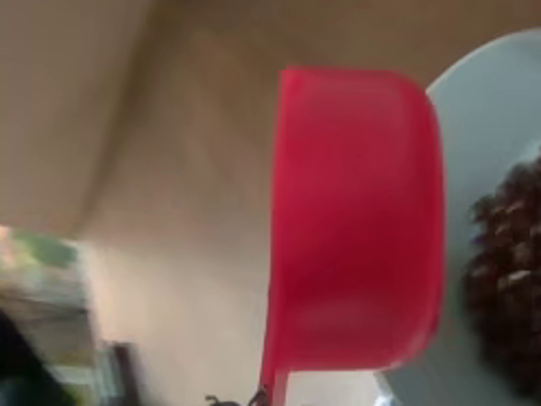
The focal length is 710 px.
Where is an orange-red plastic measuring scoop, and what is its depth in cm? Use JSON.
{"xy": [356, 180], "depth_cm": 10.7}
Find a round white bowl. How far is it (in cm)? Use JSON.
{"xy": [539, 84], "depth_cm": 21.9}
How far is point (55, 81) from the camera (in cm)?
96.6
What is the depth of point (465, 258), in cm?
25.2
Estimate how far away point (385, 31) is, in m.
0.432
